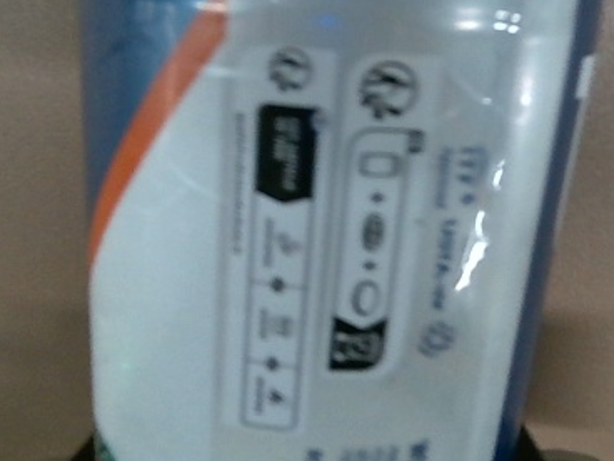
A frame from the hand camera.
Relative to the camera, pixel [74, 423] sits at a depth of 17.8 centimeters.
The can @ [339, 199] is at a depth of 8.3 centimeters.
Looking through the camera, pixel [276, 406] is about 9.4 centimeters away.
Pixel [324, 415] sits 9.4 centimeters from the camera.
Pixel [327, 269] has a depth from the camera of 8.6 centimeters.
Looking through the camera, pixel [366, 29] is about 7.7 centimeters away.
